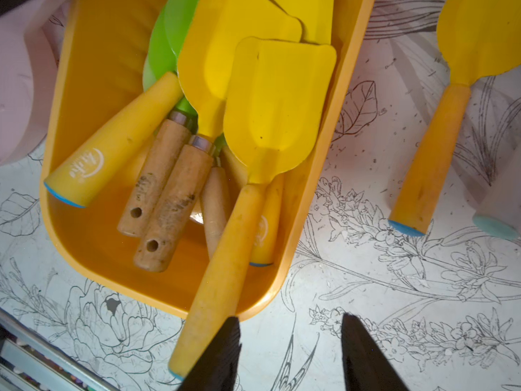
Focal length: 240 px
### Trimming one side off the image so that the yellow shovel at 497,22 is cut out, which side goes, the right or left?
right

### If this photo were cut into a left photo and a right photo, which one, right or left, would the shallow yellow plastic storage box at 114,13 mostly fit into?
left

